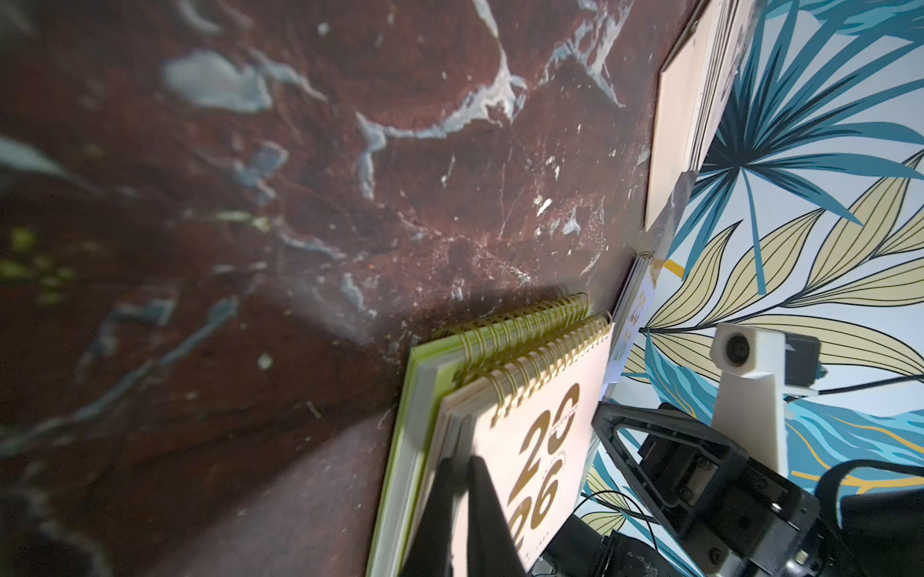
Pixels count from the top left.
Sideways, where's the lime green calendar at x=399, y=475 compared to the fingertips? left 2.0cm
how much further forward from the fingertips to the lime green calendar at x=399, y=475 approx. 0.5cm
